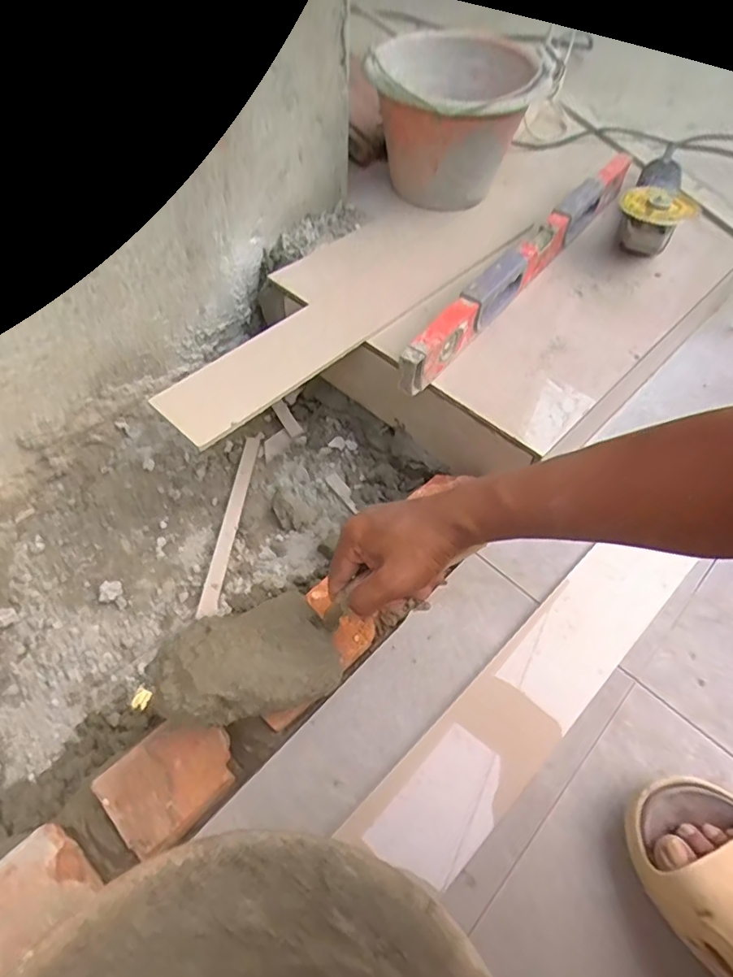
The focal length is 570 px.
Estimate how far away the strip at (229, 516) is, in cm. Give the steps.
Opposite edges: (251, 437), (205, 616)
Physical size ≈ 22.9 cm
Size in the image = sqrt((251 - 205)^2 + (616 - 437)^2) = 185 px
Depth = focal length * physical size / size in the image = 570 * 22.9 / 185 = 70.6 cm
